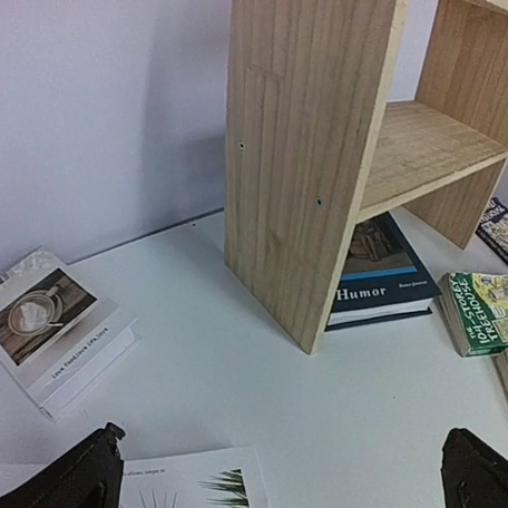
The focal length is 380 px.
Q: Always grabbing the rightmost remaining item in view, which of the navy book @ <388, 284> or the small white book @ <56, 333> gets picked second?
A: The small white book.
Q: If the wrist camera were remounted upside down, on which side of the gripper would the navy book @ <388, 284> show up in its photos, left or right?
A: Left.
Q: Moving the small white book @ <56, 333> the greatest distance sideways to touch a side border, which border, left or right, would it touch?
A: Right.
